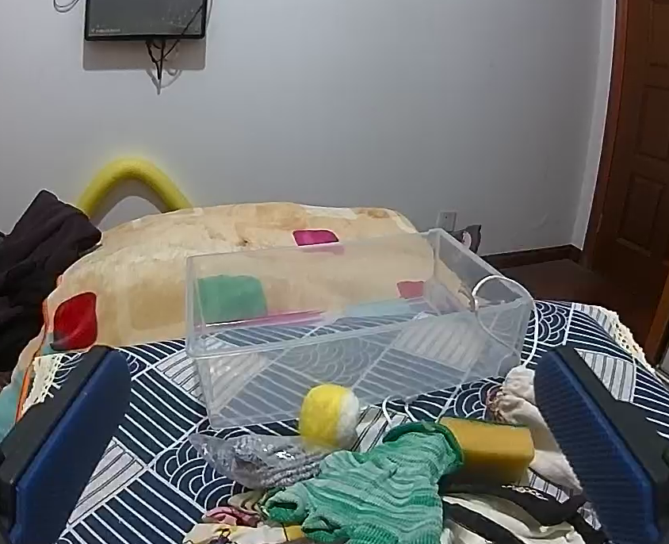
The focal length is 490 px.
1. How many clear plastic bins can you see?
Just one.
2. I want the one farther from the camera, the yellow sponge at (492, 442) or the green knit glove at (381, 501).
yellow sponge
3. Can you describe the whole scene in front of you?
You're in a room with pale walls, a dark screen mounted on the wall and a brown wooden door on the right. In front of you, a clear plastic bin stands on a navy and white patterned cloth, with a yellow and white ball, a green striped knitted item, a yellow block and other soft items nearby. Behind the bin is a cream blanket with colored patches, and dark fabric lies on the left.
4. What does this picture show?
An empty clear plastic bin sits on a blue and white patterned cloth, with a small pile of mixed items in front of it and your two gripper jaws at the sides.
